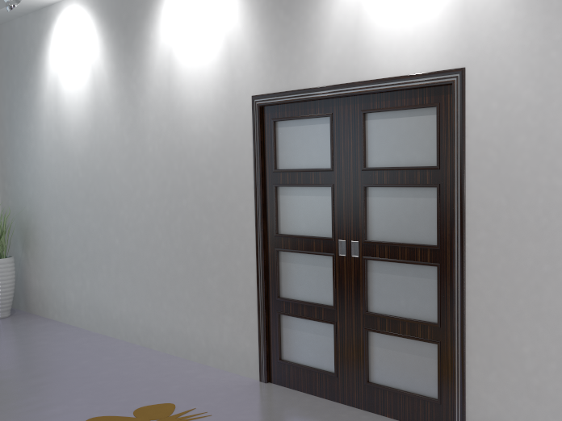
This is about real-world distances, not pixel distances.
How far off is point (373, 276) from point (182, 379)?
181 centimetres

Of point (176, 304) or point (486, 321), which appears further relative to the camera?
point (176, 304)

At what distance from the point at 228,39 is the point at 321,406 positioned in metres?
2.67

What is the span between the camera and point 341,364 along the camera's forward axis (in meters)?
4.61

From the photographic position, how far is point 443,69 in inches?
153

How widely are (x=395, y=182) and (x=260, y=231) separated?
4.10 ft

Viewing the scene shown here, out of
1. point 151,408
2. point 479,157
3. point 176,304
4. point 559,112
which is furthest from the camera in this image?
point 176,304

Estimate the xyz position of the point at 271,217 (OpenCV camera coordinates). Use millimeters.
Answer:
(-64, 49, 5046)

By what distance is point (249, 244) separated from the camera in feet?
17.1

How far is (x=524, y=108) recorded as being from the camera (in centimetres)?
355

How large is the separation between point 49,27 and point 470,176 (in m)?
5.11

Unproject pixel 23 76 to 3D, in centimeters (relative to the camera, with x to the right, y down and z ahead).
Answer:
(-273, -143, 785)

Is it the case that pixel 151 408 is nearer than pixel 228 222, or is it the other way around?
pixel 151 408

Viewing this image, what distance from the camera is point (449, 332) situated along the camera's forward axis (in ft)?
13.0

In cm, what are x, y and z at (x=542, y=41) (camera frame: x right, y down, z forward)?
(128, -83, 346)

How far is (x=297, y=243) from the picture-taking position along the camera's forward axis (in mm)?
4864

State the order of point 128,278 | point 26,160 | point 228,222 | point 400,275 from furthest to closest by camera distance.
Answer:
point 26,160, point 128,278, point 228,222, point 400,275

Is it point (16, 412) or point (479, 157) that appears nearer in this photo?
point (479, 157)

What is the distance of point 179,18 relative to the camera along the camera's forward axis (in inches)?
224

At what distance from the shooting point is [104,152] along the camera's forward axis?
21.9ft

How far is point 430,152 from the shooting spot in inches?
159

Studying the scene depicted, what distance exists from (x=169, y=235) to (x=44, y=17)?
295 cm

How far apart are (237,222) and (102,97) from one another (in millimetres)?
2182
